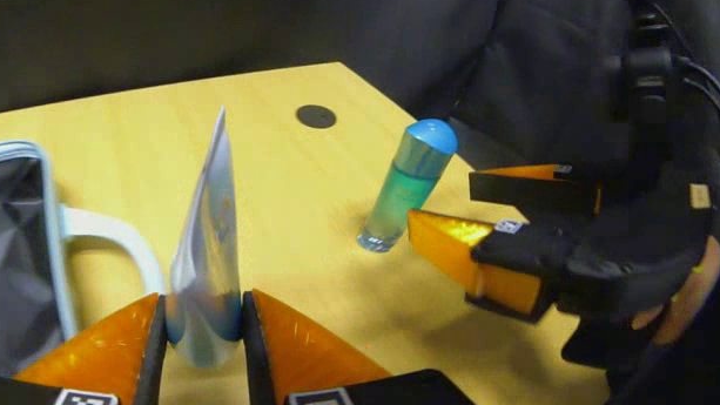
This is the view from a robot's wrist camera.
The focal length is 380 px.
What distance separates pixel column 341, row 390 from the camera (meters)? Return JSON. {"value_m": 0.079}
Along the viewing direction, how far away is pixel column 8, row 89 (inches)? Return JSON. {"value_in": 10.8}
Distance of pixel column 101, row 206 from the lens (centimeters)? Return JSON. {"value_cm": 28.0}
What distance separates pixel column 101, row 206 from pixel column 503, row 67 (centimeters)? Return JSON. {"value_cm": 68.9}
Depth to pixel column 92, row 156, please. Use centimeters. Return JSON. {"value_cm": 31.0}
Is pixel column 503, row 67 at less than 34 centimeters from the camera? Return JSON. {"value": false}
